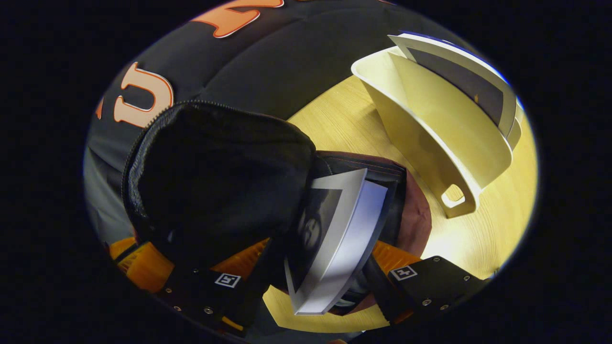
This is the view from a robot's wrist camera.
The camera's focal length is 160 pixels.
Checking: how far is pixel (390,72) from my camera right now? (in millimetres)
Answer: 156 mm.
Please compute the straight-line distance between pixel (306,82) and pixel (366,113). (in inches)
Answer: 8.6 in.
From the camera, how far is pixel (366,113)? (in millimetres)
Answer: 339 mm.
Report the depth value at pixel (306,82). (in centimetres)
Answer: 39.5 cm.
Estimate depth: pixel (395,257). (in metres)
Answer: 0.083 m.
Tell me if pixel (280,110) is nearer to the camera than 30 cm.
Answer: No.
